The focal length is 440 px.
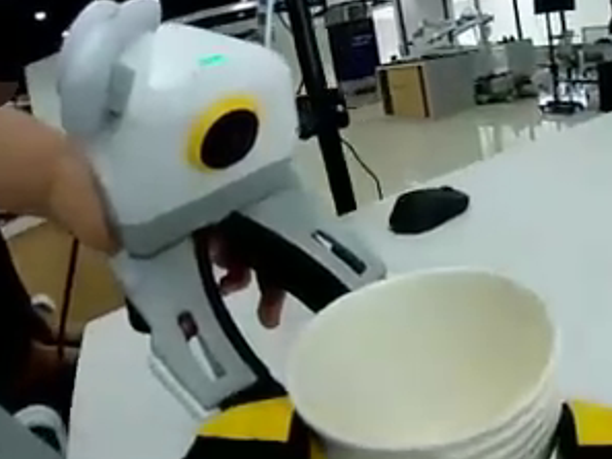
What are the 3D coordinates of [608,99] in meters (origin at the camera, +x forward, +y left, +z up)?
(2.910, -2.547, 1.115)

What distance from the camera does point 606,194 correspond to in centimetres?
41.6

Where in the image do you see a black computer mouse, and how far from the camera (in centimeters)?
[429,208], 48.0 centimeters

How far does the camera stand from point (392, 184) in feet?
9.716

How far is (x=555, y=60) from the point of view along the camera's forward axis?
3795mm

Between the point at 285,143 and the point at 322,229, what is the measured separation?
0.043 meters

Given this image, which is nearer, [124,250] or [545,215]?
[124,250]

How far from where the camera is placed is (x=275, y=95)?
0.139 meters

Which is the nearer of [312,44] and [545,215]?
[545,215]

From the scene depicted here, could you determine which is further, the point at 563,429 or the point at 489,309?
the point at 489,309

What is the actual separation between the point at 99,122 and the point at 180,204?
4.1cm

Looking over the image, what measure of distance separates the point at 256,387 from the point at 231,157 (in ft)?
0.255

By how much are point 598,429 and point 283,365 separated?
27.3cm

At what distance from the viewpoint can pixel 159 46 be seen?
0.133m

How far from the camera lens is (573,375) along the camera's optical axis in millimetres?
219

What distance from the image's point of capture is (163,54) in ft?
0.425

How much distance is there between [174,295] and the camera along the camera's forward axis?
153 millimetres

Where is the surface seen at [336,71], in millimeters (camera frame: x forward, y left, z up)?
(5365, -339, 2051)
